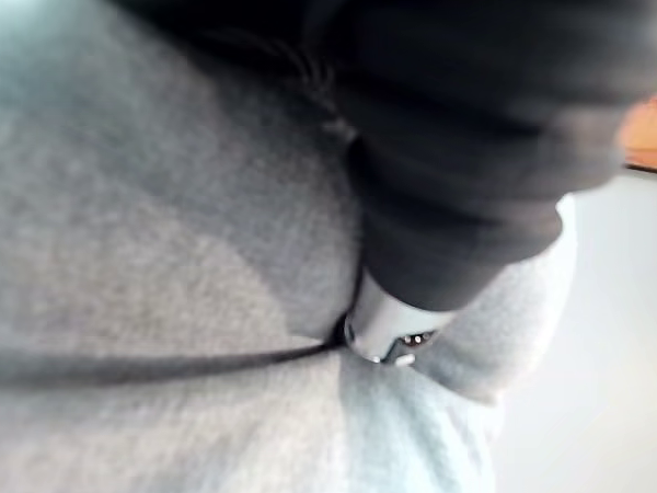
### I'd like to know which is nearer the camera: the surface at (581, 32) or the surface at (406, 368). Answer in a sentence.
The surface at (581, 32) is closer.

### Along the viewing direction, how far away is the surface at (315, 82)? Answer in a sentence.
It's 0.068 meters away.

### depth of the surface at (66, 467)
Tell me briefly.
Somewhere near 0.052 meters.

### What is the distance between the camera and the surface at (237, 374)? Answer in a sentence.
The camera is 0.074 meters from the surface at (237, 374).

### How far do you reckon the surface at (355, 230) is from the surface at (465, 355)? Tell me briefly.
Around 0.051 meters, point to point.

